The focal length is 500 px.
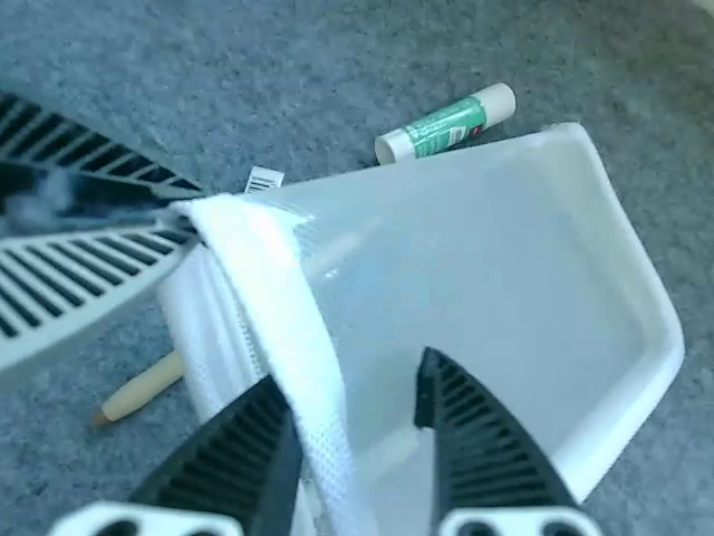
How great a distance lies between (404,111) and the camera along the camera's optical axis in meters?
0.284

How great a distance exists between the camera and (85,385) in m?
0.203

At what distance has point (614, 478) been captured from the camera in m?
0.223

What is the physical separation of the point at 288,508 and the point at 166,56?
0.844ft

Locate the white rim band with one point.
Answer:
(285,324)

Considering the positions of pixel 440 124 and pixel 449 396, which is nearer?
pixel 449 396

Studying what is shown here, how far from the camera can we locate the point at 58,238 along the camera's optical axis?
0.102m

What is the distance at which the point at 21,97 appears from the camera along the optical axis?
104 millimetres

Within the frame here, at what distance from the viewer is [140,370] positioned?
0.208 metres

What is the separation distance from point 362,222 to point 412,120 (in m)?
0.133

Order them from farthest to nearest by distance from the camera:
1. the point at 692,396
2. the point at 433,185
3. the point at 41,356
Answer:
1. the point at 692,396
2. the point at 433,185
3. the point at 41,356

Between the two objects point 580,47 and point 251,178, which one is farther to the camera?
point 580,47

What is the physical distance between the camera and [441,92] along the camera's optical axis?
29.4cm

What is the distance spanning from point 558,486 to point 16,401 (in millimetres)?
204

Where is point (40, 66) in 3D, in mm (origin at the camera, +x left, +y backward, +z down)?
(170, -257, -104)

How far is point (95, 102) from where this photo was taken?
25.5 centimetres

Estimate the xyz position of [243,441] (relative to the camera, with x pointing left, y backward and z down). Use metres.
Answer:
(0.024, -0.093, 0.032)
